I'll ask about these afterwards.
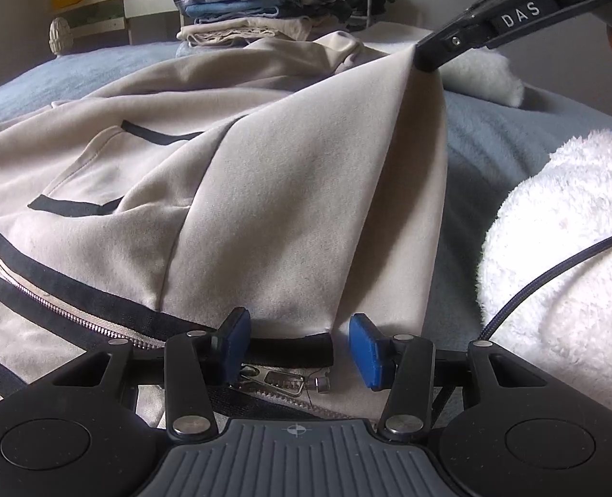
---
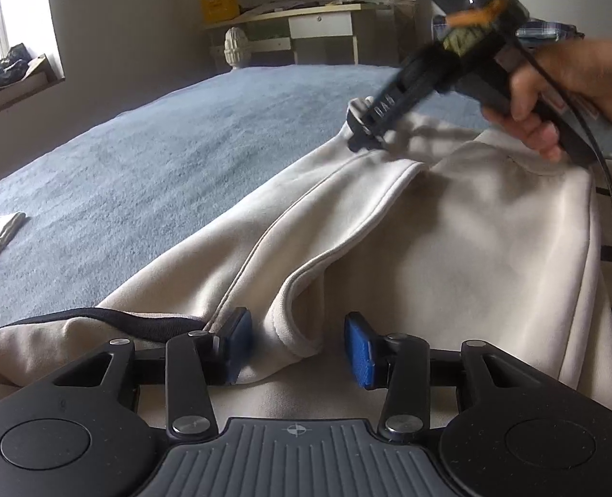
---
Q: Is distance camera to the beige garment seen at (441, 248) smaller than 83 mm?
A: No.
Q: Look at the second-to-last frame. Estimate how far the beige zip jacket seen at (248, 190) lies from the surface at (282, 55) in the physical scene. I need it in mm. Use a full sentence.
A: The Euclidean distance from the surface at (282, 55) to the beige zip jacket seen at (248, 190) measures 253 mm.
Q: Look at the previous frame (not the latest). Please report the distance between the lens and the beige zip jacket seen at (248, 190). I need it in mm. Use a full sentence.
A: From the lens, the beige zip jacket seen at (248, 190) is about 160 mm away.
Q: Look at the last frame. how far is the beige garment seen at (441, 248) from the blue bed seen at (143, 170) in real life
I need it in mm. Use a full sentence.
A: The Euclidean distance from the blue bed seen at (143, 170) to the beige garment seen at (441, 248) measures 328 mm.
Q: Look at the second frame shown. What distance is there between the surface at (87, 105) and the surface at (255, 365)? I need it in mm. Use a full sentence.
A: The segment joining the surface at (87, 105) and the surface at (255, 365) has a length of 1451 mm.
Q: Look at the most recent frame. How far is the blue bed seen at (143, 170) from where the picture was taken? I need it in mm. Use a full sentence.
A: The blue bed seen at (143, 170) has a depth from the camera of 372 mm.
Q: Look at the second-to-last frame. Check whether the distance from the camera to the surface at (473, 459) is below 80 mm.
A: Yes.
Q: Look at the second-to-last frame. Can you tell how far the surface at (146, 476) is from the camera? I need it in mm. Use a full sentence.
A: The camera is separated from the surface at (146, 476) by 46 mm.
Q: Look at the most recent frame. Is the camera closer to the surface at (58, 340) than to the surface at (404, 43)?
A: Yes.
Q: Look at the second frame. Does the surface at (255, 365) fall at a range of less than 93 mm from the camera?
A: No.
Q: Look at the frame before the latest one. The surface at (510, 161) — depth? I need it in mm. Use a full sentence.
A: The camera is separated from the surface at (510, 161) by 314 mm.
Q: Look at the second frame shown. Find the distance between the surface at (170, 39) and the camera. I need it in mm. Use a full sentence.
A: The distance from the camera to the surface at (170, 39) is 1327 mm.
